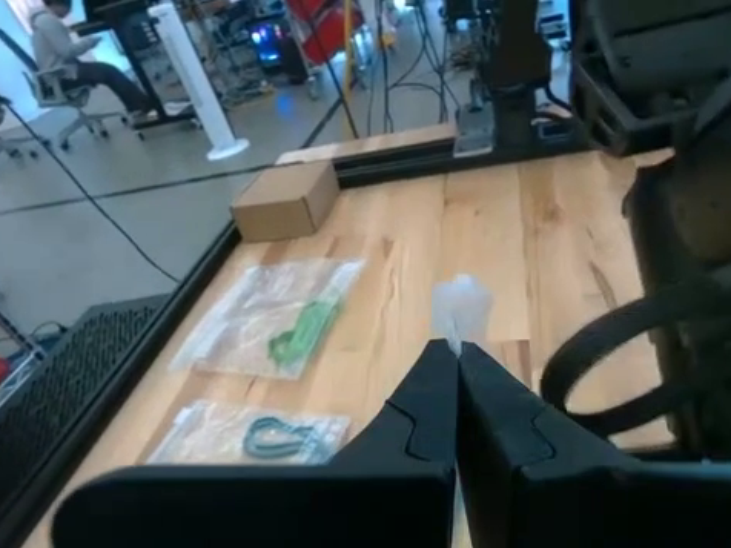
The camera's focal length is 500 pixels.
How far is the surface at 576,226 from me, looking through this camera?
about 482 mm

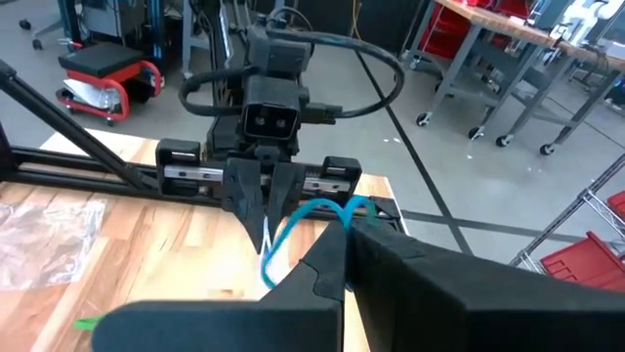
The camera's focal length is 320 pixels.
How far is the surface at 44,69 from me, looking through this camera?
about 2102 mm

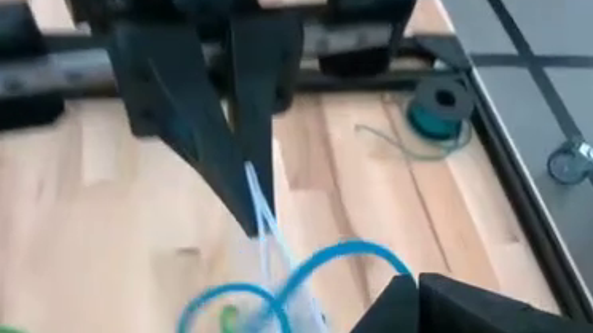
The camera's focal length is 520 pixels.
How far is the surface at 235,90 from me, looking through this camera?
about 203 mm

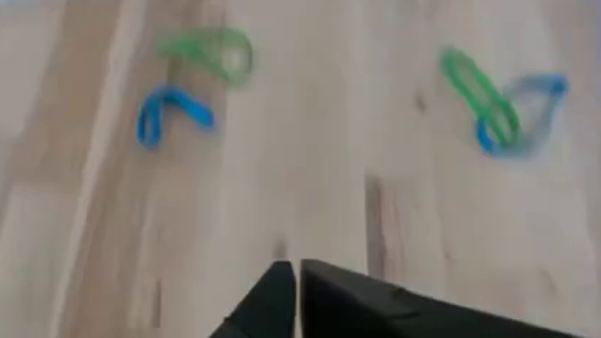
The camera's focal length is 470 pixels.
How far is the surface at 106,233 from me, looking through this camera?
about 268 mm

